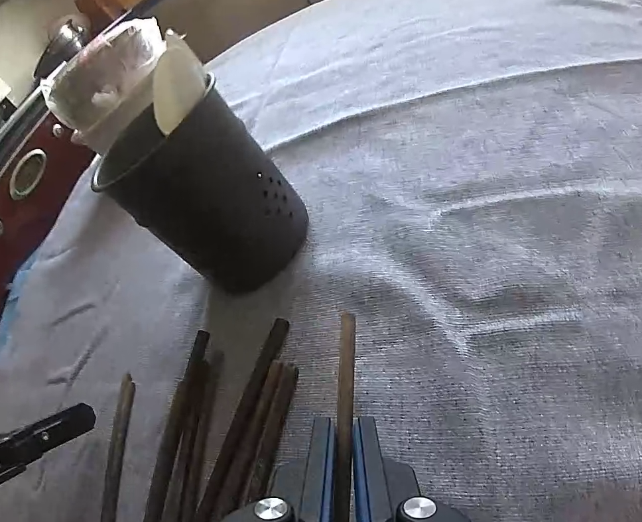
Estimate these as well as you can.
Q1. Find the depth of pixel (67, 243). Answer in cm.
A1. Approx. 45.2 centimeters.

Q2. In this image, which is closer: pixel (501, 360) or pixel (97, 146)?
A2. Pixel (501, 360).

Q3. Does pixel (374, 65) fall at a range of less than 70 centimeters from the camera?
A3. Yes.

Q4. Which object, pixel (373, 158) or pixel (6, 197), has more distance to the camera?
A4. Pixel (6, 197).

